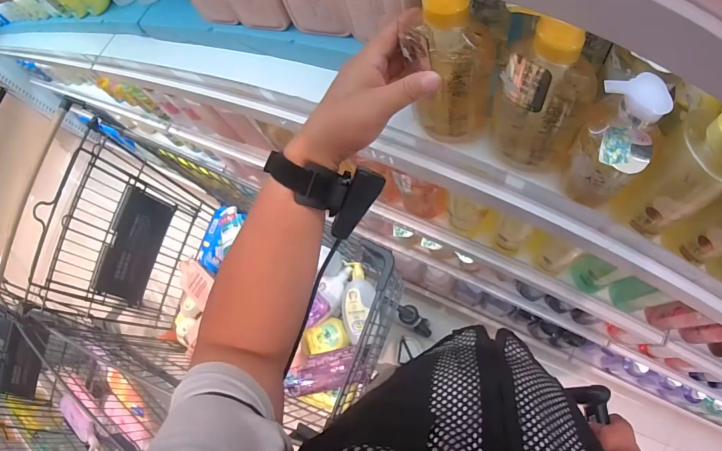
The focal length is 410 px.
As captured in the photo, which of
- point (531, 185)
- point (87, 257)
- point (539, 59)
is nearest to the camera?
point (539, 59)

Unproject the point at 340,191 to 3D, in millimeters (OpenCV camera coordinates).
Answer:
(-19, -31, 375)

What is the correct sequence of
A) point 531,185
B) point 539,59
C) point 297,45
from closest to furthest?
point 539,59
point 531,185
point 297,45

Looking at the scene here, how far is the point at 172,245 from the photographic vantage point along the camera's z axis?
98.9 centimetres

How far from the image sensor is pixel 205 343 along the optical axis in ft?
1.102

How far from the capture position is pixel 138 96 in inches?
33.63

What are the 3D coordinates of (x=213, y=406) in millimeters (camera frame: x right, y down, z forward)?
(-108, 125, 258)

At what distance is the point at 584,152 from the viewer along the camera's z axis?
30.9 cm

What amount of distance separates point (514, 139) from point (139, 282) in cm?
89.3

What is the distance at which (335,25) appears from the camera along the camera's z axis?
0.438m

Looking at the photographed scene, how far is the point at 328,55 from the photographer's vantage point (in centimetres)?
47.0

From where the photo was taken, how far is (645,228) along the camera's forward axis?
0.322 meters

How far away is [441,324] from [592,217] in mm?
970

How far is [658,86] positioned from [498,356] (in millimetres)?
290

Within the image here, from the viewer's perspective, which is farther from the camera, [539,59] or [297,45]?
[297,45]

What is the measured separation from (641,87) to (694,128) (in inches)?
2.12

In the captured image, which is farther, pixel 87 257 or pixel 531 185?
pixel 87 257

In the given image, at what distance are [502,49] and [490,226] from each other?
0.337 m

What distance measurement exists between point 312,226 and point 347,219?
0.036m

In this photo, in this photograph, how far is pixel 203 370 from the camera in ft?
0.942

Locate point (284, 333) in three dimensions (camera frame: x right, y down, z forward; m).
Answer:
(-0.070, 0.095, 0.354)

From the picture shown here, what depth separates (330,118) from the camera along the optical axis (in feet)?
1.081
